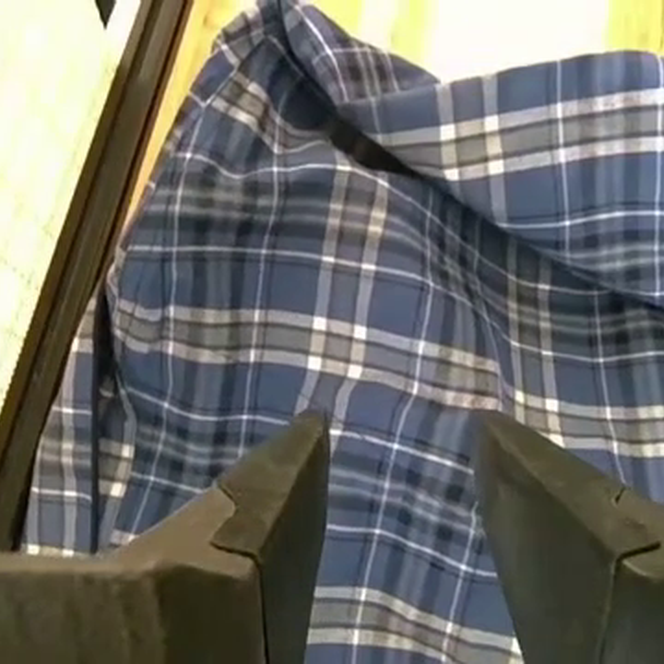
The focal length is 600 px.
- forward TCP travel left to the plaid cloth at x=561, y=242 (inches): 6
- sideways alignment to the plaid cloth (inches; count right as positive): +3
